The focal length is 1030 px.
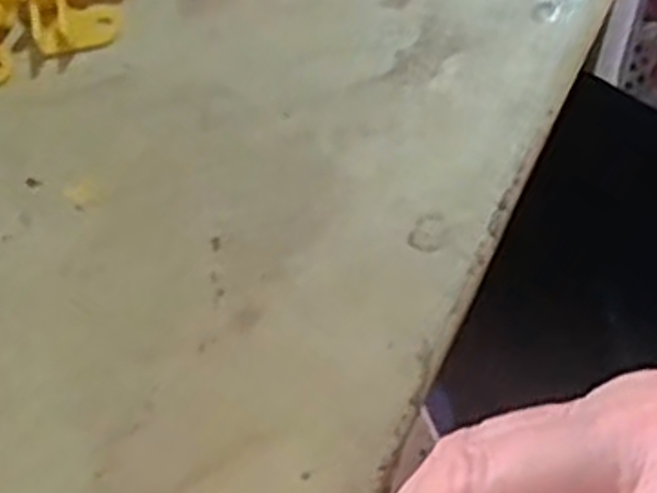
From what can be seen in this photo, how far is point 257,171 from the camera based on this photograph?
12.20 inches

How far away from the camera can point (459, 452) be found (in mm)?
208

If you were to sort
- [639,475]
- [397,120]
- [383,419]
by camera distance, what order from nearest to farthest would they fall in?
[639,475]
[383,419]
[397,120]

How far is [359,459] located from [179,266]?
76mm

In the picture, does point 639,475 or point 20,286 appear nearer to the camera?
point 639,475

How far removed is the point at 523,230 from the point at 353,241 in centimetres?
19.5

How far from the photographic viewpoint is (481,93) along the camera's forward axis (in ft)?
1.02

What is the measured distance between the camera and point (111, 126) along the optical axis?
0.32 m

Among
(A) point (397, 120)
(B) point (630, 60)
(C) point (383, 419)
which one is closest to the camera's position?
(C) point (383, 419)

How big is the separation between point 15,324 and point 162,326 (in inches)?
1.68

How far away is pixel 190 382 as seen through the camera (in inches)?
11.36

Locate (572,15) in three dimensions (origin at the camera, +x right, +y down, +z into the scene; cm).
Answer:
(7.7, -7.3, 32.1)

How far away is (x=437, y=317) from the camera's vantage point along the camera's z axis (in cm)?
29.0

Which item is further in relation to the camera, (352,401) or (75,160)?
(75,160)

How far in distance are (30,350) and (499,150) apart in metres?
0.15

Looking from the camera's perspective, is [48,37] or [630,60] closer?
[48,37]

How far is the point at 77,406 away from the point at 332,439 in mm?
71

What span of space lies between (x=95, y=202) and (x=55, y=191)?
13 millimetres

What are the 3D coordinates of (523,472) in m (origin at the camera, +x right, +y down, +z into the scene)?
(0.038, 0.044, 0.201)

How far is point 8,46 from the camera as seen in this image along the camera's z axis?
33.2cm

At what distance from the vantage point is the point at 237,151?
12.34 inches

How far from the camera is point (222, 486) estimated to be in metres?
0.28

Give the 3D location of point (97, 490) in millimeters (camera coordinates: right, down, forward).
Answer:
(-62, 65, 280)
